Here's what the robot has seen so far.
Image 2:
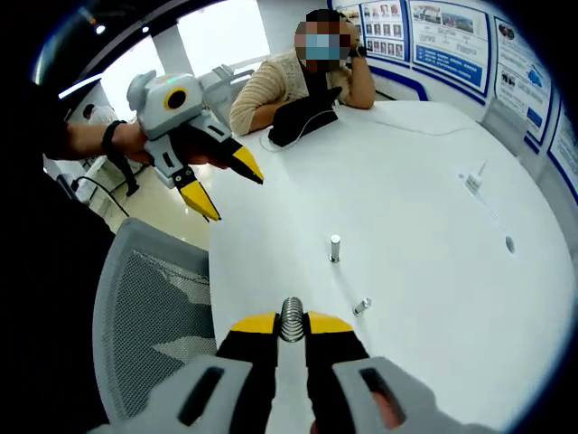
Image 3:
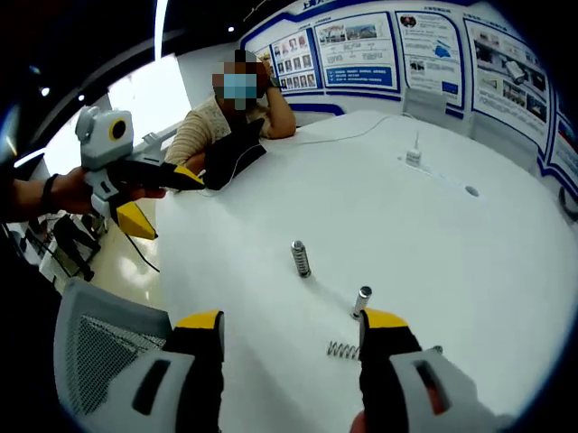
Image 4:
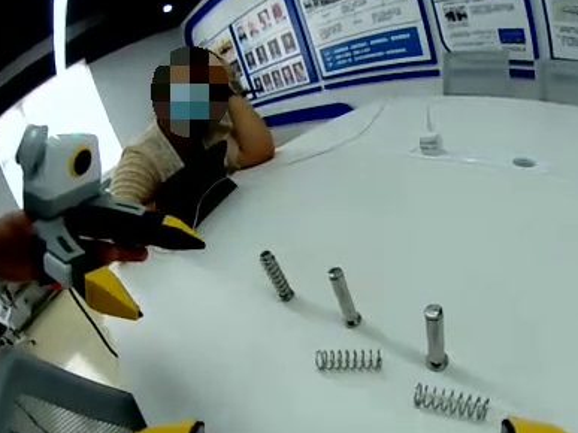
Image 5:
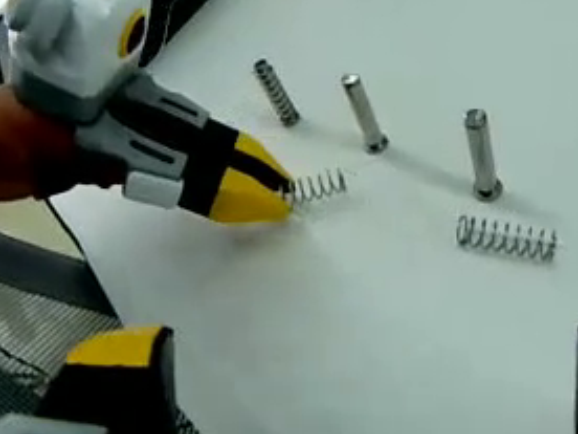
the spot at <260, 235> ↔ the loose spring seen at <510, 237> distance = 6in
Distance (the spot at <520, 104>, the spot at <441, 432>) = 8in
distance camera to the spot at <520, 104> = 10in
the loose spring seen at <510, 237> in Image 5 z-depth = 8in
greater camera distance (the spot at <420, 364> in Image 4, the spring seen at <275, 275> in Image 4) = The spring seen at <275, 275> in Image 4
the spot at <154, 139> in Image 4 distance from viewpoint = 28in
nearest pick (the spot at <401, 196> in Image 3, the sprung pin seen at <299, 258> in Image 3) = The sprung pin seen at <299, 258> in Image 3
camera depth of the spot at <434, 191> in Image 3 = 12in
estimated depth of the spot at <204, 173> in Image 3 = 17in
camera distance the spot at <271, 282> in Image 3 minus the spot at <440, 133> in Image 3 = -13in
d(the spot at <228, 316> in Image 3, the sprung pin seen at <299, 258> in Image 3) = 5in
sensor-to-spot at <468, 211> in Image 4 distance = 13in
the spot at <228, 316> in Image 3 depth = 8in
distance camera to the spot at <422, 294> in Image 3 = 7in
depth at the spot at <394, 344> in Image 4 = 9in
